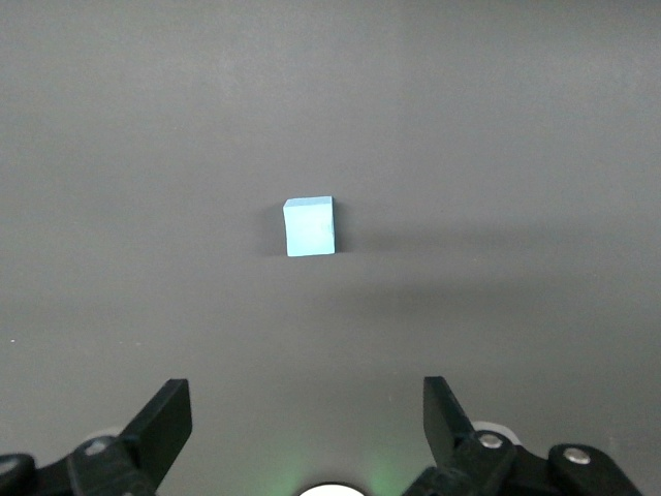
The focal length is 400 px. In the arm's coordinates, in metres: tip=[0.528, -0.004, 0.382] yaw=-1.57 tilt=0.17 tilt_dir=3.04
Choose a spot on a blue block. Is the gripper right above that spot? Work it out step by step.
Blue block: pixel (308, 216)
Where the gripper would land: (329, 234)
Gap right in the picture ≈ -0.024 m
Gap up in the picture ≈ 0.022 m
Picture right, in the arm's axes = (cos(yaw), sin(yaw)) = (cos(-1.57), sin(-1.57)) = (0.001, -1.000)
Picture up, in the arm's axes = (-sin(yaw), cos(yaw)) = (1.000, 0.001)
Move = gap right × picture right + gap up × picture up = -0.024 × (0.001, -1.000) + 0.022 × (1.000, 0.001) = (0.022, 0.024) m
New position = tip + move = (0.528, -0.004) + (0.022, 0.024) = (0.550, 0.020) m
Length of the move = √(0.022² + 0.024²) = 0.033 m
Lined up (within 0.02 m)? 0.033 ≥ 0.02, so no
